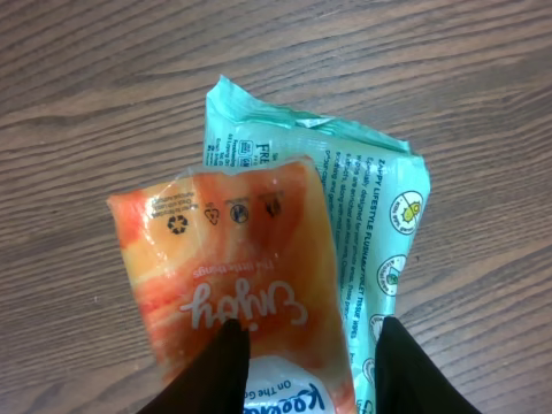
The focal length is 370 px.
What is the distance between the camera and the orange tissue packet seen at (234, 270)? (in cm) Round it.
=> The range from the camera to the orange tissue packet seen at (234, 270) is 9 cm.
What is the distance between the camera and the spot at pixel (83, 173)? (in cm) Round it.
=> The range from the camera to the spot at pixel (83, 173) is 23 cm.
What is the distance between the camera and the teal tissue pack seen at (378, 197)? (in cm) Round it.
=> The range from the camera to the teal tissue pack seen at (378, 197) is 10 cm.
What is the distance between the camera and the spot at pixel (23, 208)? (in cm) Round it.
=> The range from the camera to the spot at pixel (23, 208) is 23 cm.
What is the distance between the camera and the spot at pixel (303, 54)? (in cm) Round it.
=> The range from the camera to the spot at pixel (303, 54) is 21 cm.
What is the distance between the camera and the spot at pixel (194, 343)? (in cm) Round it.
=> The range from the camera to the spot at pixel (194, 343) is 10 cm.
